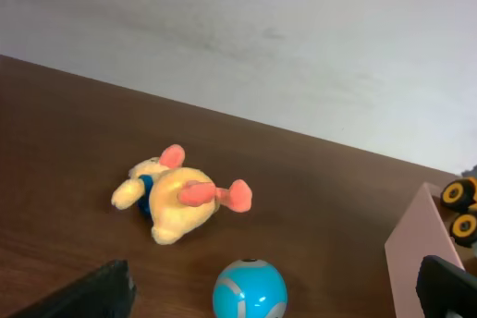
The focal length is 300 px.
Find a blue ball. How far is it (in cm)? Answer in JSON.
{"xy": [250, 287], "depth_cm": 21.6}
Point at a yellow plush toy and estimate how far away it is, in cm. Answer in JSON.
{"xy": [176, 193], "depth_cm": 27.7}
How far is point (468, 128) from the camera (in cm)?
60.5
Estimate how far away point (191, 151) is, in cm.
45.8
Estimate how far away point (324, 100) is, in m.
0.587
